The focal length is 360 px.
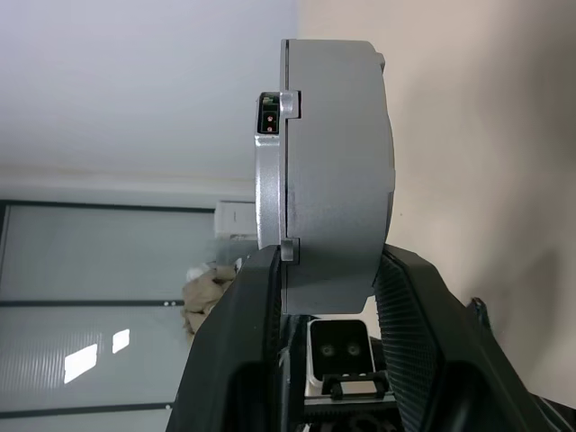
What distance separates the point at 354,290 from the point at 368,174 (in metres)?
0.032

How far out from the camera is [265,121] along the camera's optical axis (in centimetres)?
9.7

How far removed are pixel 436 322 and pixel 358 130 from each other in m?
0.050

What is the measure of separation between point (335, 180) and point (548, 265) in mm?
122

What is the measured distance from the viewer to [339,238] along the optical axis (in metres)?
0.089

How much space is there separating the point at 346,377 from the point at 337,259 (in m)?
0.128

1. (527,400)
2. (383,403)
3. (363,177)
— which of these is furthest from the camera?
(383,403)

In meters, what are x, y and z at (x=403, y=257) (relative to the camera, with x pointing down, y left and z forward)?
(0.010, -0.028, 0.084)

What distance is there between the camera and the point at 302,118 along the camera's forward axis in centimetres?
9.2

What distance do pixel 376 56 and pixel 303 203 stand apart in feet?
0.170

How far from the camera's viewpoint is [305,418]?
0.163 m

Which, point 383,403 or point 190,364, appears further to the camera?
point 383,403

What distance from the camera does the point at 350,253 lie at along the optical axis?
9.1cm

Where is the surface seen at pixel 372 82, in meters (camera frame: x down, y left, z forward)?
(-0.037, -0.025, 0.098)

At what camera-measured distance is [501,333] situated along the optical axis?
0.174 m

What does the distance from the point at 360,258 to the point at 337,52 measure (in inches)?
2.37

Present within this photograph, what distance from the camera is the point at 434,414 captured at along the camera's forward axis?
0.064 metres

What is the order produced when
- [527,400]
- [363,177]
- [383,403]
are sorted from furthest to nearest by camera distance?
[383,403] > [363,177] > [527,400]

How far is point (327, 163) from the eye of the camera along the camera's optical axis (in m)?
0.088

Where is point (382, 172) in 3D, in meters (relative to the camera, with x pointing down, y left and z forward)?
(-0.011, -0.024, 0.087)

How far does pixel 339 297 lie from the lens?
0.327 ft

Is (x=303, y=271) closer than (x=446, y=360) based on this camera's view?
No

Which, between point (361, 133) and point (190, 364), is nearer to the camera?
point (190, 364)
